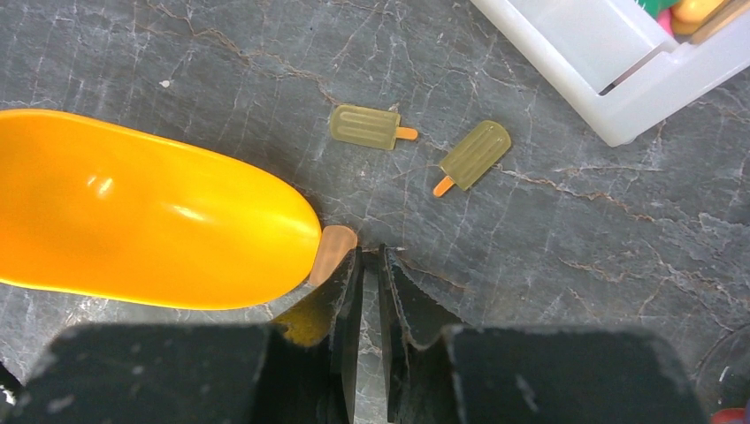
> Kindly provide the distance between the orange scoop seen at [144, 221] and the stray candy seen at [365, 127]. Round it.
9cm
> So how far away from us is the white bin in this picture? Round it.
11cm
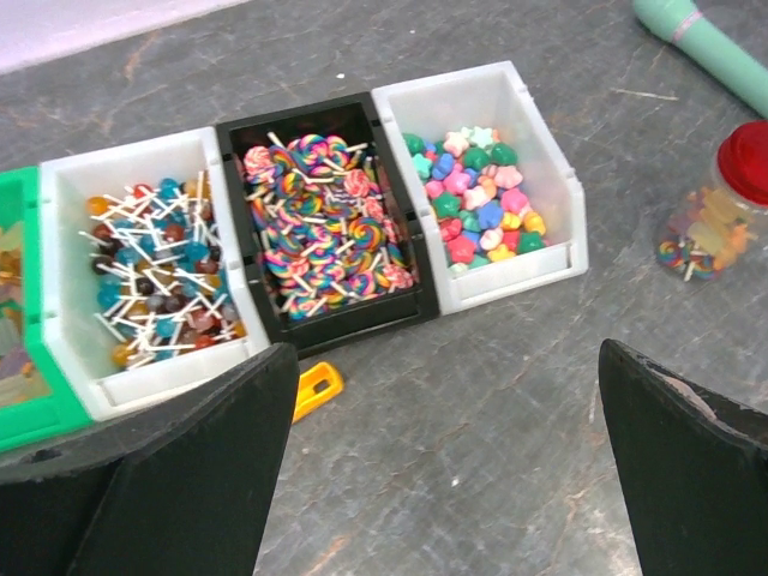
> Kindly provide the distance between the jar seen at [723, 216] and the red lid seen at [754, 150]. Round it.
5cm
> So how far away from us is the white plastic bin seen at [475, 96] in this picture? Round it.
44cm
